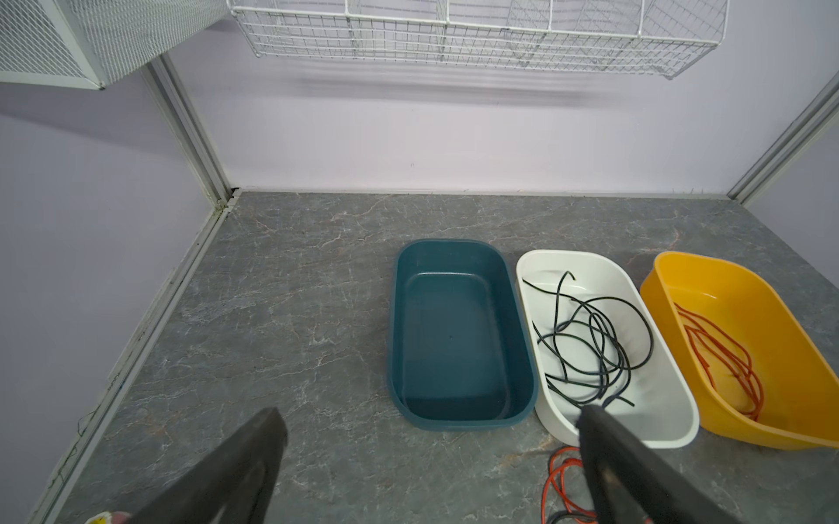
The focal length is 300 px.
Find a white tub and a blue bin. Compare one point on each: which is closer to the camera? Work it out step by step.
White tub: pixel (662, 419), depth ≈ 33.5 cm
Blue bin: pixel (461, 370), depth ≈ 38.5 cm
Depths: 33.5 < 38.5
Answer: white tub
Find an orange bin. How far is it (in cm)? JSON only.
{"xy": [712, 286], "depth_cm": 47.6}
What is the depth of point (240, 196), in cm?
59.1
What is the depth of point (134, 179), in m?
0.439
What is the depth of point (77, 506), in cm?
28.5
